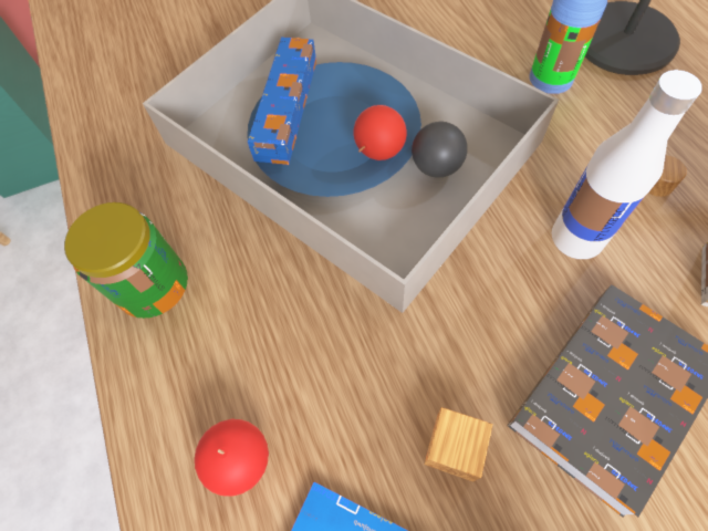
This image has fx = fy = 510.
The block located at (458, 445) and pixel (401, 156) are 35 centimetres apart.
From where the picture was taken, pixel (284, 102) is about 63 centimetres away.
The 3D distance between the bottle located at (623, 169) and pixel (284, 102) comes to 39 centimetres.
